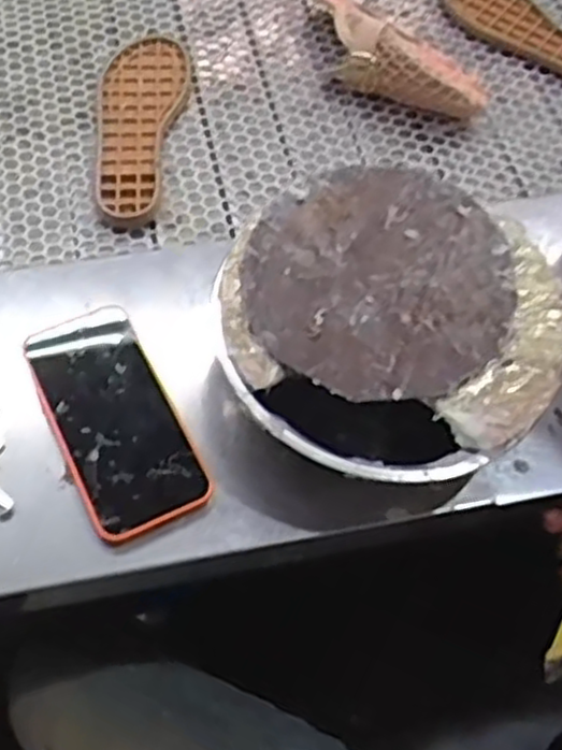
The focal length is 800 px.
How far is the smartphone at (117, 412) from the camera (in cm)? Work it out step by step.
Edge pixels: (66, 320), (161, 527)
Physical size across the view ~ 15.4 cm
Size in pixels = sqrt((161 - 66)**2 + (527 - 320)**2) = 228 px
Depth = focal length * physical size / size in pixels = 800 * 15.4 / 228 = 54.0 cm
